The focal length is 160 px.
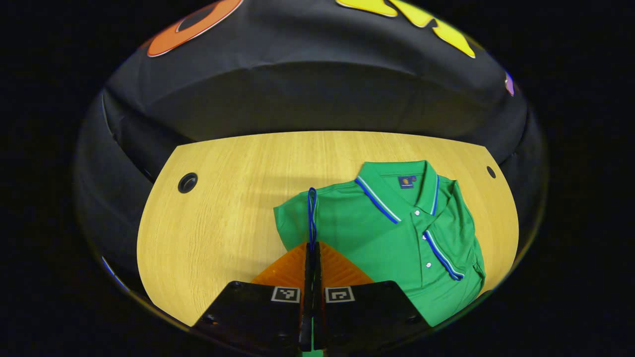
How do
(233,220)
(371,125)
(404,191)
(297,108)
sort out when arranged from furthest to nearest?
(371,125), (297,108), (404,191), (233,220)

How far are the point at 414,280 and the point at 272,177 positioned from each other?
0.289 meters

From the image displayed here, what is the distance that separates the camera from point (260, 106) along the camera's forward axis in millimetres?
263

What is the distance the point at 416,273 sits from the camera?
151mm

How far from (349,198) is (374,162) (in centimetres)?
10.6

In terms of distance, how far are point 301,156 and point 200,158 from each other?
24.2cm

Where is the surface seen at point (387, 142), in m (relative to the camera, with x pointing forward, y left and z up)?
(0.321, -0.159, 0.101)

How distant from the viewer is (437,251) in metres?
0.163

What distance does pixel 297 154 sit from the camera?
0.295 meters

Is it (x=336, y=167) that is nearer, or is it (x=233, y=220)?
(x=233, y=220)

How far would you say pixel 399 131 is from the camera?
0.334m

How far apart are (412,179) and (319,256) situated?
0.234m

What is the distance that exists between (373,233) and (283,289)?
6.54 inches

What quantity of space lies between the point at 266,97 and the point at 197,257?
1.090 ft

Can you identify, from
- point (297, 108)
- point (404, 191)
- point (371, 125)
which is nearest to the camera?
point (404, 191)

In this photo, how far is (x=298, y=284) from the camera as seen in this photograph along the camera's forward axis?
0.075 metres

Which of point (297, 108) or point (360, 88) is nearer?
point (360, 88)

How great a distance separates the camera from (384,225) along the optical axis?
0.668ft

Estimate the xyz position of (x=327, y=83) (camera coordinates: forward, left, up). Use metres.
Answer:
(0.224, -0.018, 0.193)

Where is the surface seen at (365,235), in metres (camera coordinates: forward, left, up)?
(0.197, -0.066, -0.082)

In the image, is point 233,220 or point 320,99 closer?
point 233,220

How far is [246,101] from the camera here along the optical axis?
0.806ft

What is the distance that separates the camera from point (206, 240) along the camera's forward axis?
0.609ft
